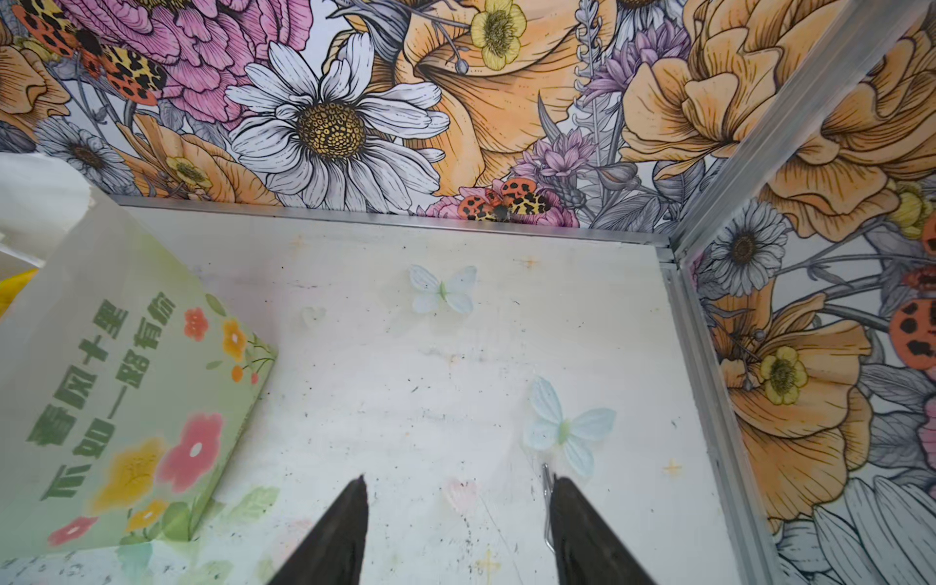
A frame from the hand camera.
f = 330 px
Is the pale green packet located at (134, 372) positioned less than 0.5 m from the arm's fingertips?
A: No B: Yes
=> B
